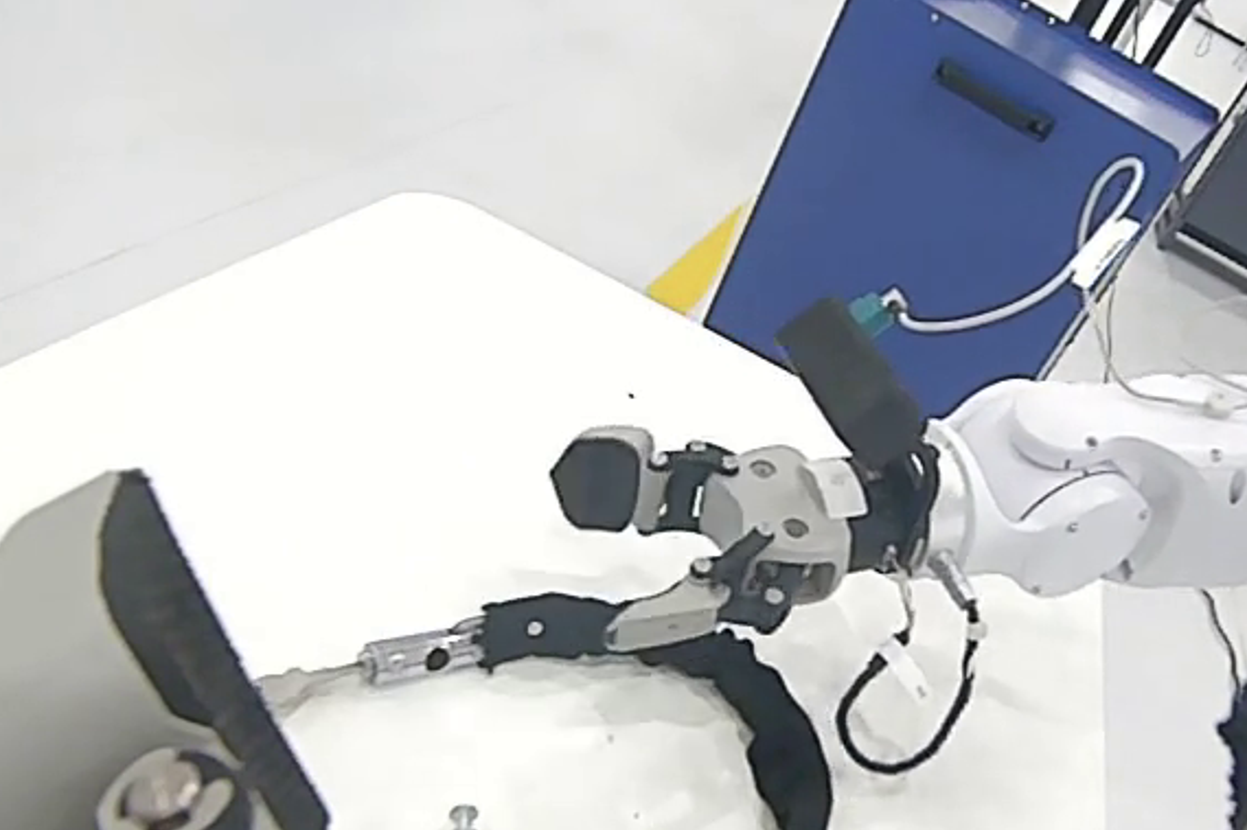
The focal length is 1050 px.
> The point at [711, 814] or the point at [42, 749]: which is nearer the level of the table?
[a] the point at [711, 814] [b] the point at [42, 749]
[a]
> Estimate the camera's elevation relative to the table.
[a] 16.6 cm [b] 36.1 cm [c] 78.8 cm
[b]
